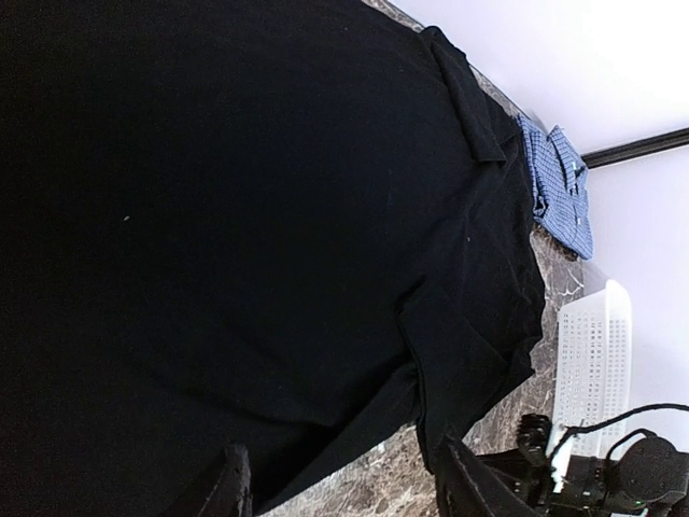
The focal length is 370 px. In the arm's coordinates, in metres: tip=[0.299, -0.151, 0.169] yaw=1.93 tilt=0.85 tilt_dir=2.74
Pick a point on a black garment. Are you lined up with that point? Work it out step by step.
Black garment: pixel (266, 204)
Where the gripper would land if it went straight down: (192, 379)
Error right in the image ≈ 0.052 m
Error up in the image ≈ 0.121 m
Image right, in the arm's axes = (cos(yaw), sin(yaw)) = (cos(1.93), sin(1.93)) = (-0.352, 0.936)
Image up, in the arm's axes = (-sin(yaw), cos(yaw)) = (-0.936, -0.352)
Move = error right × image right + error up × image up = 0.052 × (-0.352, 0.936) + 0.121 × (-0.936, -0.352) = (-0.132, 0.006) m
New position = tip + move = (0.299, -0.151) + (-0.132, 0.006) = (0.167, -0.145) m
Distance to move = √((-0.132)² + 0.006²) = 0.132 m
Lined up (within 0.02 m)? 0.132 ≥ 0.02, so no
